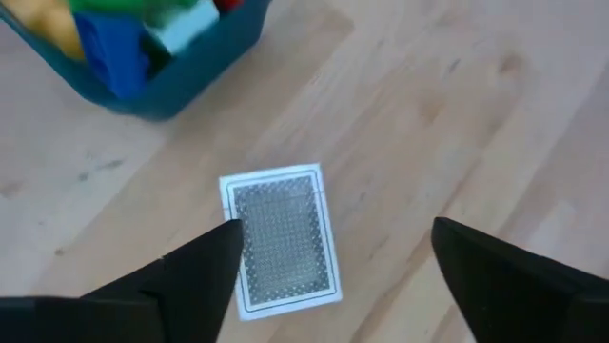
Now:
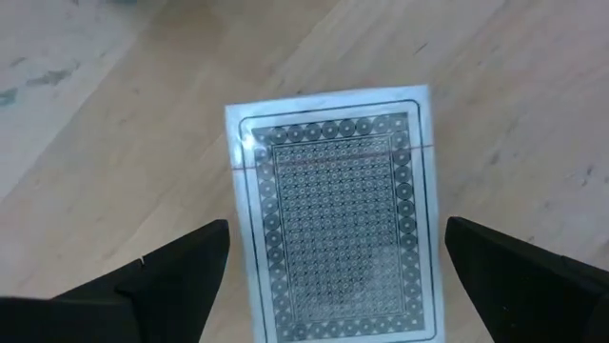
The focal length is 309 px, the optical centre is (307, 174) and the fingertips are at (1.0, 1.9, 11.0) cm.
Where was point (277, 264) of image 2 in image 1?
[249, 259]
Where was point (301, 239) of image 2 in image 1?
[261, 244]
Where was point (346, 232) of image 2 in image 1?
[285, 238]
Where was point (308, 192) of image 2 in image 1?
[264, 219]
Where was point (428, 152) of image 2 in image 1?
[322, 195]
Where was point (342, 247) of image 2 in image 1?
[283, 247]
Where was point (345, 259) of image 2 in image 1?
[285, 253]
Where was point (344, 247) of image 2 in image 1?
[284, 247]
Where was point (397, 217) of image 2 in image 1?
[310, 230]
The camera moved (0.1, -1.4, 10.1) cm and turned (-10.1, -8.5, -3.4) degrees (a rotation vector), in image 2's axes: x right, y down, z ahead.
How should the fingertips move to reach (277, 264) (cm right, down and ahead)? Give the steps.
In image 1: (249, 259)
Lens distortion: small
Corrected for the turn = (249, 259) rotated by (10.1, 8.5, 3.4) degrees = (294, 200)
Disparity in y = 200 − 264 = -64 px
Pixels from centre = 200 − 174 = 26 px
Depth = (focal length × move down − pixels from centre × move ahead) ÷ disparity = (309 × (-1.4) − 26 × 10.1) ÷ (-64) = (-432.6 − 262.6) ÷ (-64) = -695.2 ÷ (-64) = 10.9 cm
Right of the camera = (x − centre x) × depth ÷ focal length = (277 − 307) × 10.9 ÷ 309 = -1.1 cm
Down from the camera = (y − centre y) × depth ÷ focal length = (264 − 174) × 10.9 ÷ 309 = 3.2 cm
Offset = (right, down, depth) − fingertips = (-1.1, 3.2, 10.9) − (1.0, 1.9, 11.0) = (-2.1, 1.3, -0.1) cm
Between the fingers? maybe
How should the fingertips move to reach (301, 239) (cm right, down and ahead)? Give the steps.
In image 1: (261, 244)
Lens distortion: small
Corrected for the turn = (261, 244) rotated by (10.1, 8.5, 3.4) degrees = (305, 186)
Disparity in y = 186 − 239 = -53 px
Pixels from centre = 186 − 174 = 12 px
Depth = (focal length × move down − pixels from centre × move ahead) ÷ disparity = (309 × (-1.4) − 12 × 10.1) ÷ (-53) = (-432.6 − 121.2) ÷ (-53) = -553.8 ÷ (-53) = 10.4 cm
Right of the camera = (x − centre x) × depth ÷ focal length = (301 − 307) × 10.4 ÷ 309 = -0.2 cm
Down from the camera = (y − centre y) × depth ÷ focal length = (239 − 174) × 10.4 ÷ 309 = 2.2 cm
Offset = (right, down, depth) − fingertips = (-0.2, 2.2, 10.4) − (1.0, 1.9, 11.0) = (-1.2, 0.3, -0.6) cm
Between the fingers? yes
